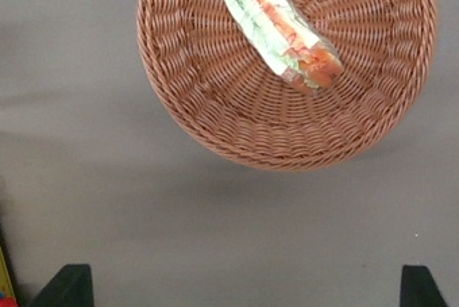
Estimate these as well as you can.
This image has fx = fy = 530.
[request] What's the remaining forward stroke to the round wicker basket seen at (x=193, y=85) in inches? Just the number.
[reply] 15.9
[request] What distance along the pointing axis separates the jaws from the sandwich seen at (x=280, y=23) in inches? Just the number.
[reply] 12.3
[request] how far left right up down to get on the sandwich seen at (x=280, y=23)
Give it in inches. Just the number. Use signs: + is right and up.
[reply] (+0.2, +2.9)
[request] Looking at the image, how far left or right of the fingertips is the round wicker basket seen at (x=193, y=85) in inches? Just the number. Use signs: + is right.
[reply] -3.5
